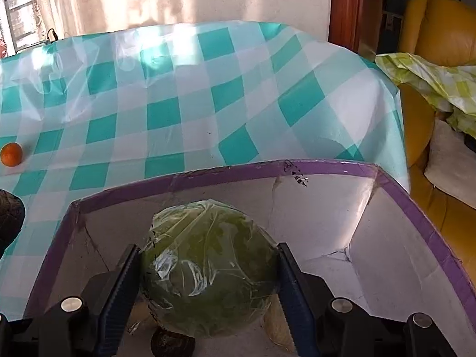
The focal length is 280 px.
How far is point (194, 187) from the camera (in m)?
0.206
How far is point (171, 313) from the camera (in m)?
0.097
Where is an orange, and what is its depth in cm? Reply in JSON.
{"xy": [10, 155], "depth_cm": 40.8}
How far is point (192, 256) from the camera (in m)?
0.095
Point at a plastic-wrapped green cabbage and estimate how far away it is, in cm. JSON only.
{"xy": [209, 278], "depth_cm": 9.1}
